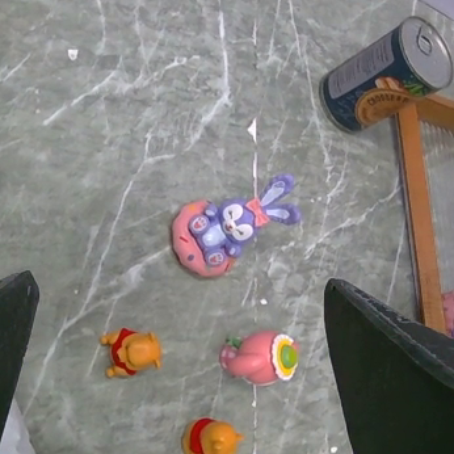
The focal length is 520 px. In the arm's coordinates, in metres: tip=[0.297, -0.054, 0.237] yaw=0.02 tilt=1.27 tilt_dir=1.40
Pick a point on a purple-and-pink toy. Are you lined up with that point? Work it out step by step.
Purple-and-pink toy: at (209, 235)
Where the gripper would land if lowered vertically: (11, 350)
Gap right in the picture ≈ 0.131 m
Gap up in the picture ≈ 0.092 m
Picture right, in the arm's axes = (cos(yaw), sin(yaw)) = (cos(0.02), sin(0.02)) = (1.000, 0.020)
Picture up, in the arm's axes = (-sin(yaw), cos(yaw)) = (-0.020, 1.000)
Move = gap right × picture right + gap up × picture up = 0.131 × (1.000, 0.020) + 0.092 × (-0.020, 1.000) = (0.129, 0.095) m
Target = tip + move = (0.297, -0.054) + (0.129, 0.095) = (0.426, 0.041) m
Length of the move = √(0.129² + 0.095²) = 0.160 m
Lined up (within 0.02 m)? 0.160 ≥ 0.02, so no
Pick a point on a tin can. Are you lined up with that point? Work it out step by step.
Tin can: at (407, 64)
Where the gripper would land if lowered vertically: (11, 350)
Gap right in the picture ≈ 0.285 m
Gap up in the picture ≈ 0.255 m
Picture right, in the arm's axes = (cos(yaw), sin(yaw)) = (cos(0.02), sin(0.02)) = (1.000, 0.020)
Picture up, in the arm's axes = (-sin(yaw), cos(yaw)) = (-0.020, 1.000)
Move = gap right × picture right + gap up × picture up = 0.285 × (1.000, 0.020) + 0.255 × (-0.020, 1.000) = (0.280, 0.261) m
Target = tip + move = (0.297, -0.054) + (0.280, 0.261) = (0.577, 0.207) m
Length of the move = √(0.280² + 0.261²) = 0.383 m
Lined up (within 0.02 m)? 0.383 ≥ 0.02, so no
